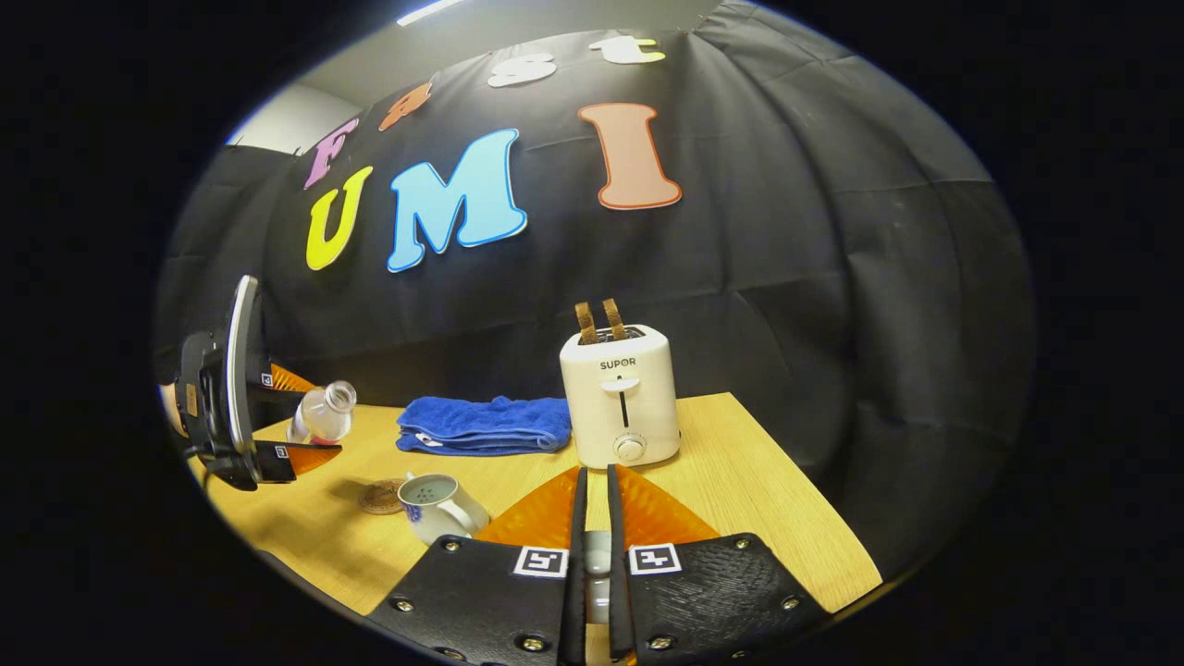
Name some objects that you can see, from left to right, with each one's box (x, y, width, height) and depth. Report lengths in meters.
brown coaster: [359, 479, 44, 36], 0.232 m
blue letter M: [388, 129, 139, 144], 0.483 m
blue towel: [396, 396, 175, 60], 0.409 m
white mug: [398, 472, 91, 73], 0.165 m
white toaster: [560, 325, 121, 144], 0.291 m

